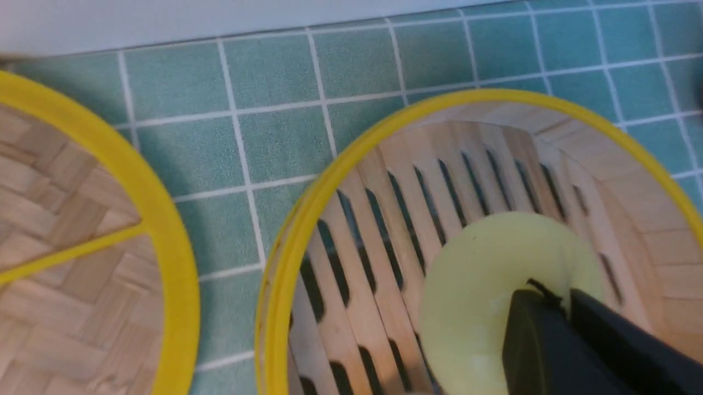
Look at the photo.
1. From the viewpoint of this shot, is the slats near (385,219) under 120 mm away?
no
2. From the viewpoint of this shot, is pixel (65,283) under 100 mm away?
no
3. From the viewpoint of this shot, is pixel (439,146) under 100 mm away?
no
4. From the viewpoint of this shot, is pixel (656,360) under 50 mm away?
no
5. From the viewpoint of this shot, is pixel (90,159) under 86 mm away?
no
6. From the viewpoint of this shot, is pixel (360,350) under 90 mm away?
no
